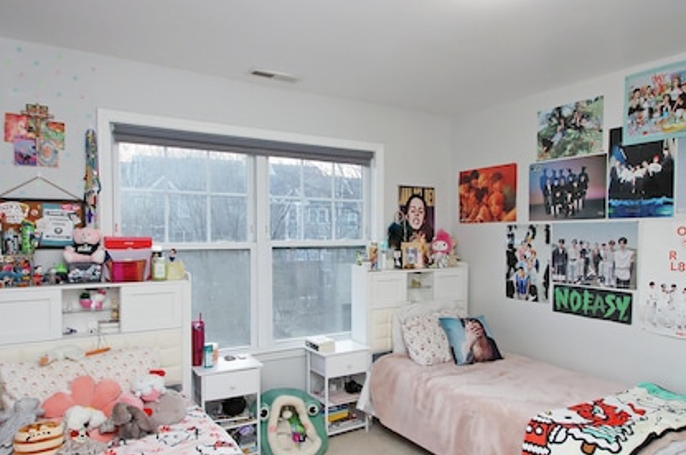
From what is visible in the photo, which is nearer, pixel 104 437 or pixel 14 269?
pixel 104 437

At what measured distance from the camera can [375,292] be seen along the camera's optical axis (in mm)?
3664

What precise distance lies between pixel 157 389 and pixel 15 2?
6.38ft

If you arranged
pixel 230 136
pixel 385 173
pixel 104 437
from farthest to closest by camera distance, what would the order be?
1. pixel 385 173
2. pixel 230 136
3. pixel 104 437

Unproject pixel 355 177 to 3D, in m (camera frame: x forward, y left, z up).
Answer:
(4.00, -0.10, 0.41)

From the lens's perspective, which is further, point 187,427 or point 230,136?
point 230,136

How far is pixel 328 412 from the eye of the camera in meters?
3.50

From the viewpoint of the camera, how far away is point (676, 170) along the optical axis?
282cm

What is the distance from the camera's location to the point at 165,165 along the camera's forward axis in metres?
3.23

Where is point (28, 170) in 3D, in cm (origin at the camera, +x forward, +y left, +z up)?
(273, 174, 31)

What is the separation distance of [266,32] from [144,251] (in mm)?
1406

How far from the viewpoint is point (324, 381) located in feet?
11.8

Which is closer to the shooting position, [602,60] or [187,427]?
[187,427]

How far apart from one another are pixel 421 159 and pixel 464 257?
0.95 meters

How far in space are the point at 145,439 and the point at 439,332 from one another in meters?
2.16

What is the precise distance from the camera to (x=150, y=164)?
3.18 m

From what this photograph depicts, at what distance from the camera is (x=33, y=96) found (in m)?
2.76

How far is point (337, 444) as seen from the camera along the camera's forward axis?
3339mm

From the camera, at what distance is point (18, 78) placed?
272 cm

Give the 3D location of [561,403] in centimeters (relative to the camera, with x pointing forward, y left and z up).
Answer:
(261, -122, -98)

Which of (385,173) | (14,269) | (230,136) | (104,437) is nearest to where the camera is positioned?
(104,437)

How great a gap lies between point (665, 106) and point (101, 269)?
345 centimetres

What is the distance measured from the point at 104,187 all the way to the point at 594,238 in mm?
3171
